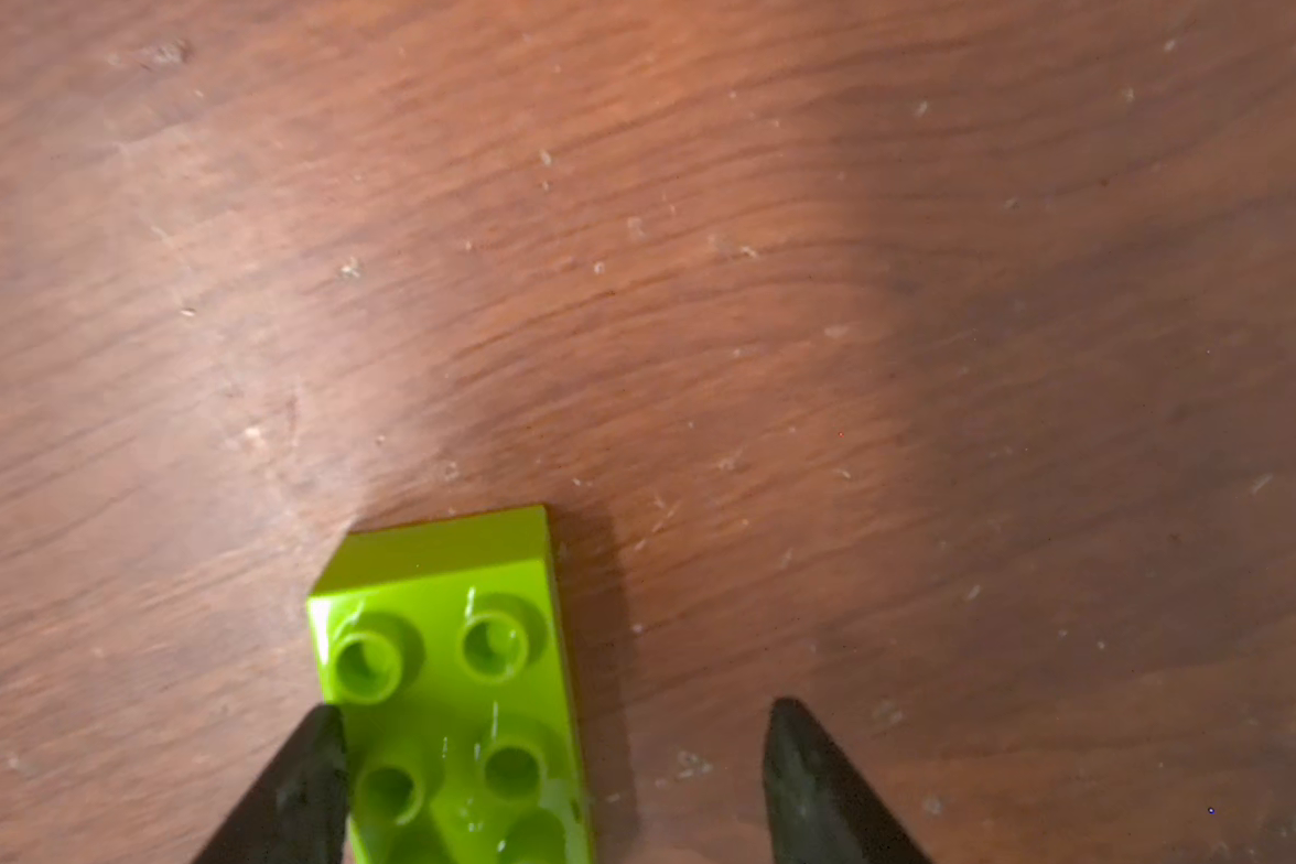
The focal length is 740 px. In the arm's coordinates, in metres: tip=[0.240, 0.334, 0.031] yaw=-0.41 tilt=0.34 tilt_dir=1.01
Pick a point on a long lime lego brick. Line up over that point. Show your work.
Long lime lego brick: at (456, 765)
Spot straight below the gripper: (564, 741)
Error right in the picture ≈ -0.014 m
Error up in the picture ≈ -0.003 m
Picture right, in the arm's axes = (cos(yaw), sin(yaw)) = (cos(-0.41), sin(-0.41)) = (0.917, -0.399)
Picture up, in the arm's axes = (-sin(yaw), cos(yaw)) = (0.399, 0.917)
Move = error right · picture right + error up · picture up = -0.014 · (0.917, -0.399) + (-0.003) · (0.399, 0.917) = (-0.014, 0.003) m
New position = tip + move = (0.240, 0.334) + (-0.014, 0.003) = (0.226, 0.337) m
Distance to move = √((-0.014)² + 0.003²) = 0.014 m
Lined up already (within 0.02 m)? 0.014 < 0.02, so yes
